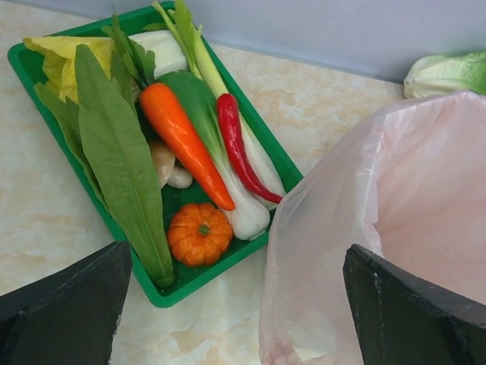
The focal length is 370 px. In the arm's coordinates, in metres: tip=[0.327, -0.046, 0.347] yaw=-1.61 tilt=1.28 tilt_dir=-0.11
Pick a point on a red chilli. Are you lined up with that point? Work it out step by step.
Red chilli: pixel (228, 115)
Where the gripper would land if lowered vertically: (166, 326)
Error right in the image ≈ 0.051 m
Error up in the image ≈ 0.242 m
Image right, in the arm's axes = (cos(yaw), sin(yaw)) = (cos(-1.61), sin(-1.61)) = (-0.039, -0.999)
Image up, in the arm's axes = (-sin(yaw), cos(yaw)) = (0.999, -0.039)
Move = error right · image right + error up · image up = 0.051 · (-0.039, -0.999) + 0.242 · (0.999, -0.039) = (0.240, -0.060) m
Target = tip + move = (0.327, -0.046) + (0.240, -0.060) = (0.567, -0.106) m
Distance to move = √(0.240² + (-0.060)²) = 0.247 m
Lined up (within 0.02 m)? 0.247 ≥ 0.02, so no
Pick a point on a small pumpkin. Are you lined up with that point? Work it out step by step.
Small pumpkin: pixel (201, 229)
Where the gripper would land if lowered vertically: (166, 326)
Error right in the image ≈ 0.029 m
Error up in the image ≈ 0.105 m
Image right, in the arm's axes = (cos(yaw), sin(yaw)) = (cos(-1.61), sin(-1.61)) = (-0.039, -0.999)
Image up, in the arm's axes = (-sin(yaw), cos(yaw)) = (0.999, -0.039)
Move = error right · image right + error up · image up = 0.029 · (-0.039, -0.999) + 0.105 · (0.999, -0.039) = (0.104, -0.033) m
Target = tip + move = (0.327, -0.046) + (0.104, -0.033) = (0.431, -0.079) m
Distance to move = √(0.104² + (-0.033)²) = 0.109 m
Lined up (within 0.02 m)? 0.109 ≥ 0.02, so no
